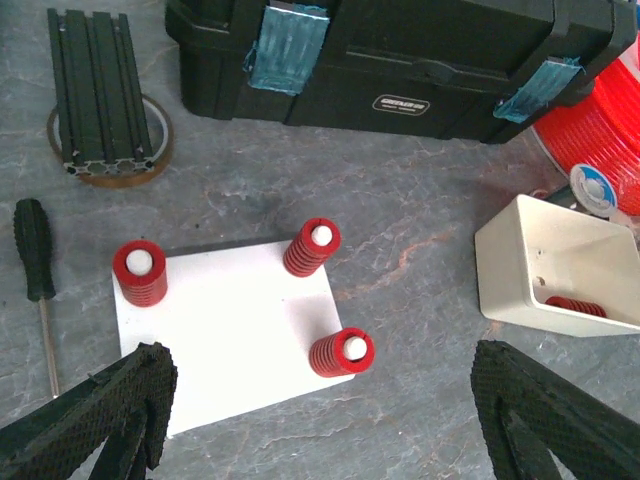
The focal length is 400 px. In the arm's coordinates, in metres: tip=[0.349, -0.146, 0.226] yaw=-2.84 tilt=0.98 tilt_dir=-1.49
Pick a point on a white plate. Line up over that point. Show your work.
White plate: at (230, 340)
Spot straight below the gripper: (251, 439)
Offset right in the image ≈ -0.023 m
Offset up in the image ≈ 0.063 m
Image right, in the arm's axes = (cos(yaw), sin(yaw)) = (cos(-2.84), sin(-2.84)) = (-0.955, -0.297)
Image up, in the arm's axes = (-sin(yaw), cos(yaw)) = (0.297, -0.955)
Move = offset right · image right + offset up · image up = -0.023 · (-0.955, -0.297) + 0.063 · (0.297, -0.955) = (0.041, -0.053) m
Target = tip + move = (0.349, -0.146) + (0.041, -0.053) = (0.390, -0.199) m
Length of the move = √(0.041² + (-0.053)²) = 0.067 m
Already lined up (within 0.02 m)? 0.067 ≥ 0.02, so no
